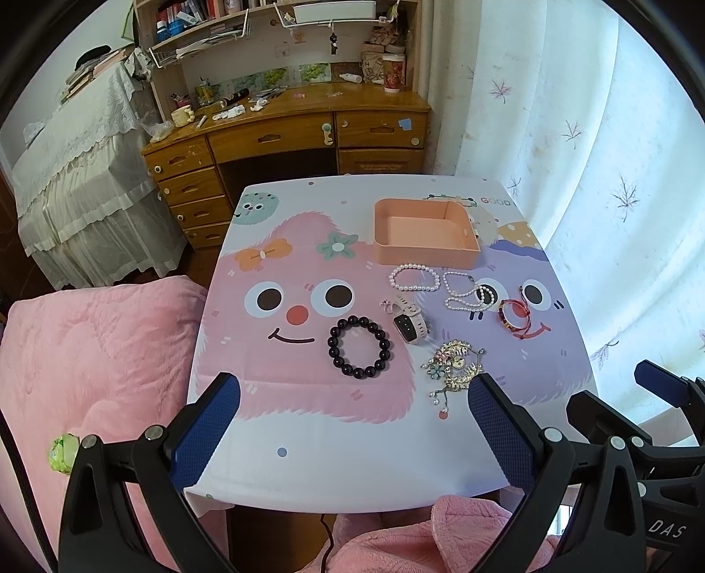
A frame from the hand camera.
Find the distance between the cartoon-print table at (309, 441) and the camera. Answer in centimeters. About 30.9 cm
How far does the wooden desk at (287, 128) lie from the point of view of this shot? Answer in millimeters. About 819 mm
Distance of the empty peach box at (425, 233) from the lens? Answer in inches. About 19.3 in
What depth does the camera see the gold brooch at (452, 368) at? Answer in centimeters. About 35.3 cm
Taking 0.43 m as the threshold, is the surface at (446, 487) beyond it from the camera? No
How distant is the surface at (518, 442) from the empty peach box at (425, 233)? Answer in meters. About 0.465 m
